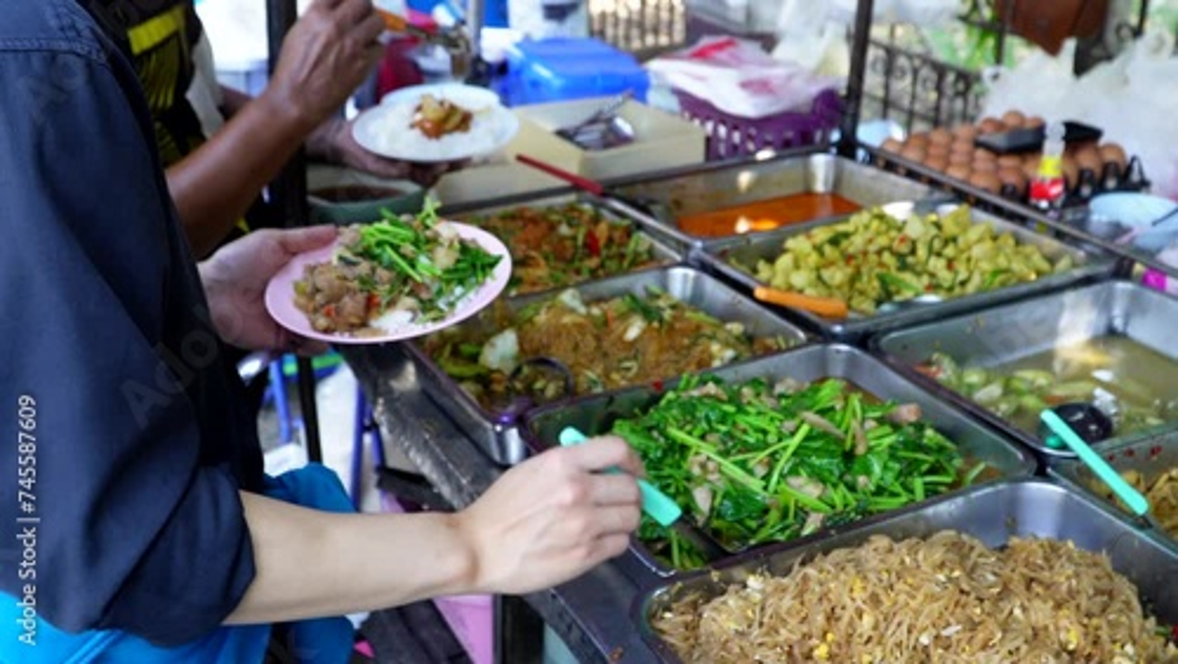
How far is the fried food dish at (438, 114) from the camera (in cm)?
290.0
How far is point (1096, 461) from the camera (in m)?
1.735
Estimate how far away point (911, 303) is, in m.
2.521
